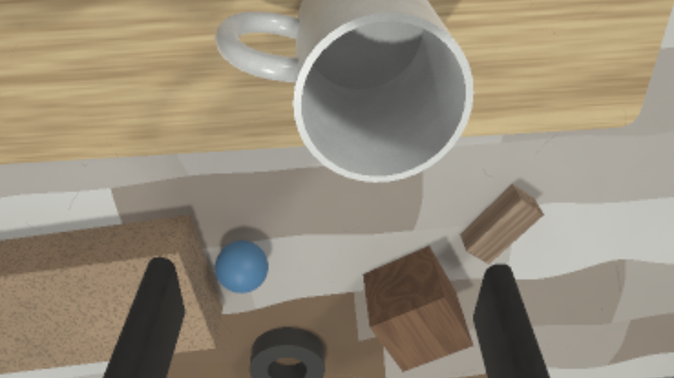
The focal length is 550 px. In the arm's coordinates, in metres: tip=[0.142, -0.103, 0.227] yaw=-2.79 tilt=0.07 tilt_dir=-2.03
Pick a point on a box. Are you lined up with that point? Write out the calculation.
Box: pixel (53, 294)
Going straight down, the gripper lands at: (316, 43)
Offset right in the picture ~ -0.170 m
Offset up in the picture ~ -0.151 m
Picture right, in the arm's axes = (cos(yaw), sin(yaw)) = (cos(-2.79), sin(-2.79)) = (-0.939, -0.344)
Picture up, in the arm's axes = (-sin(yaw), cos(yaw)) = (0.344, -0.939)
Move = offset right * picture right + offset up * picture up = -0.170 * (-0.939, -0.344) + (-0.151) * (0.344, -0.939) = (0.108, 0.200) m
Goal = tip + move = (0.142, -0.103) + (0.108, 0.200) = (0.250, 0.097) m
Length of the move = sqrt(0.108**2 + 0.200**2) = 0.227 m
Lined up (within 0.02 m)? 0.227 >= 0.02, so no
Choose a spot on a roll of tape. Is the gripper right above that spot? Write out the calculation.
Roll of tape: pixel (287, 373)
Going straight down, the gripper lands at: (316, 43)
Offset right in the picture ~ -0.024 m
Offset up in the picture ~ -0.275 m
Picture right, in the arm's axes = (cos(yaw), sin(yaw)) = (cos(-2.79), sin(-2.79)) = (-0.939, -0.344)
Picture up, in the arm's axes = (-sin(yaw), cos(yaw)) = (0.344, -0.939)
Move = offset right * picture right + offset up * picture up = -0.024 * (-0.939, -0.344) + (-0.275) * (0.344, -0.939) = (-0.072, 0.266) m
Goal = tip + move = (0.142, -0.103) + (-0.072, 0.266) = (0.070, 0.163) m
Length of the move = sqrt((-0.072)**2 + 0.266**2) = 0.276 m
Lined up (within 0.02 m)? 0.276 >= 0.02, so no
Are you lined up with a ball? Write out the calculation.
Ball: pixel (242, 267)
Going straight down, the gripper lands at: (316, 43)
Offset right in the picture ~ -0.050 m
Offset up in the picture ~ -0.138 m
Picture right, in the arm's axes = (cos(yaw), sin(yaw)) = (cos(-2.79), sin(-2.79)) = (-0.939, -0.344)
Picture up, in the arm's axes = (-sin(yaw), cos(yaw)) = (0.344, -0.939)
Move = offset right * picture right + offset up * picture up = -0.050 * (-0.939, -0.344) + (-0.138) * (0.344, -0.939) = (-0.001, 0.147) m
Goal = tip + move = (0.142, -0.103) + (-0.001, 0.147) = (0.141, 0.044) m
Length of the move = sqrt((-0.001)**2 + 0.147**2) = 0.147 m
Lined up (within 0.02 m)? 0.147 >= 0.02, so no
